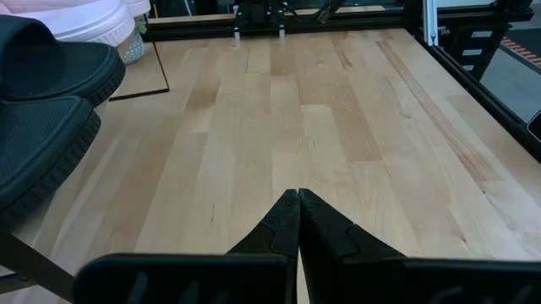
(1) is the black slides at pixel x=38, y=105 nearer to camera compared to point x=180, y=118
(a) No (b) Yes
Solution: b
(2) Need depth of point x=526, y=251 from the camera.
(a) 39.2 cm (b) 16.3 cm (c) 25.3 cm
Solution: c
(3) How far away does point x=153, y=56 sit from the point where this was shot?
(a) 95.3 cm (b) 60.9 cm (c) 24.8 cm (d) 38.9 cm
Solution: b
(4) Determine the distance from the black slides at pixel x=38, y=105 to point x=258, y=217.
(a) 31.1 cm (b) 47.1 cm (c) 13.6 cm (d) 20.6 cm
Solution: d
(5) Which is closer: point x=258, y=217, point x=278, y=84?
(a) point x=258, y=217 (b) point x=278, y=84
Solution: a
